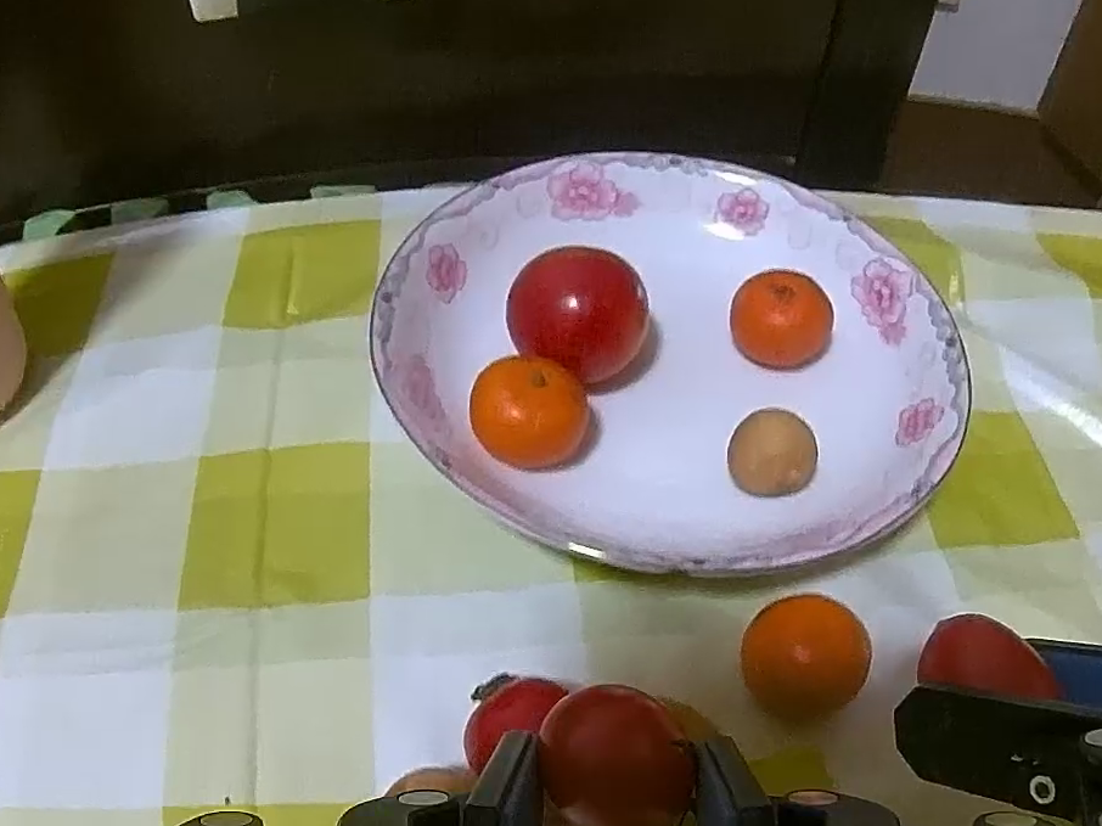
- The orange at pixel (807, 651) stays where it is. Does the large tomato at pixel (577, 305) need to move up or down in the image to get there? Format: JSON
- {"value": "down"}
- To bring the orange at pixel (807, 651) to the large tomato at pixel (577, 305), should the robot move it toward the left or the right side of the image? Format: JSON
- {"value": "left"}
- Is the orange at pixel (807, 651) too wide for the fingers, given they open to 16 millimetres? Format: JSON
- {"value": true}
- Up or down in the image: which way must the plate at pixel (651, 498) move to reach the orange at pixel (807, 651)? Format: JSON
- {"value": "down"}
